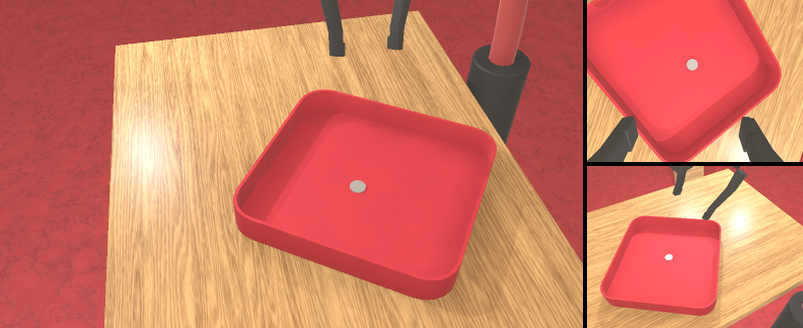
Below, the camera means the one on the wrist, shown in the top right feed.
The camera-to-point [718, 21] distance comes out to 29 centimeters.
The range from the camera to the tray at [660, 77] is 27 centimeters.
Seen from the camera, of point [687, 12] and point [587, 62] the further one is point [687, 12].
